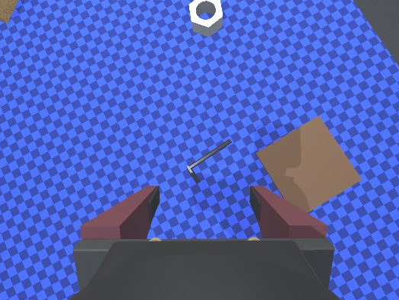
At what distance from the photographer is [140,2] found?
236 millimetres

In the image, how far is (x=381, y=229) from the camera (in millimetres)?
199

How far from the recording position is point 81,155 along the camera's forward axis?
0.23m

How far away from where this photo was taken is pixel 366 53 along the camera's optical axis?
21.2 centimetres

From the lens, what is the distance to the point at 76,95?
0.23m

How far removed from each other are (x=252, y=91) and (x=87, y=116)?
0.18 m

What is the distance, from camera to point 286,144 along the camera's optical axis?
0.21 m

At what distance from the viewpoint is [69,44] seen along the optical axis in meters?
0.24

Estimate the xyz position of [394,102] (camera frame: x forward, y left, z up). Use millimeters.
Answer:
(206, -199, 48)

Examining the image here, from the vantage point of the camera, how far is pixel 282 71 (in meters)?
0.22

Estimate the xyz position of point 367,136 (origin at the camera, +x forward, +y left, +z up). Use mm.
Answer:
(206, -170, 13)

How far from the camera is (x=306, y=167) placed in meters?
0.20

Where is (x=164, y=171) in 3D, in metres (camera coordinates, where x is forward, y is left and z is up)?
(0.220, 0.035, -0.022)
